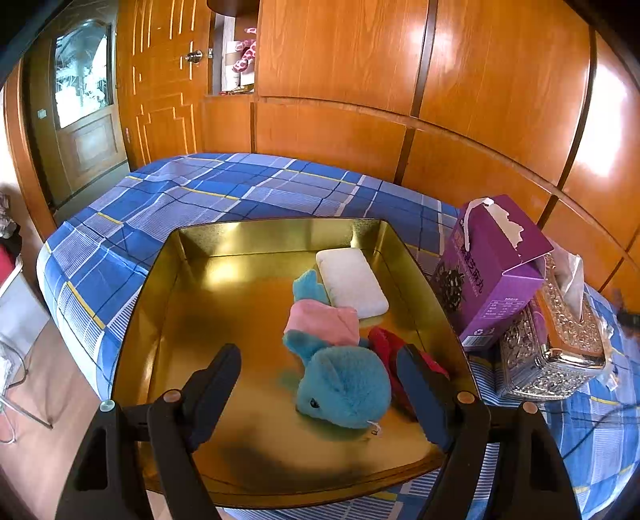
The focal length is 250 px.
Q: Checking: how far is the point at (335, 72) from my camera right now? Answer in millimetres.
A: Close to 380 mm.
Q: Along the viewing direction, how far away is the point at (265, 139)? Answer in millimetres.
A: The camera is 549 mm from the point at (265, 139).
Q: Depth reading at the point at (373, 87)? Answer in millimetres.
A: The point at (373, 87) sits about 379 mm away.
Q: How much farther than the point at (473, 409) is the point at (409, 98) from the camera? Answer in millimetres.
A: 308 mm, approximately.
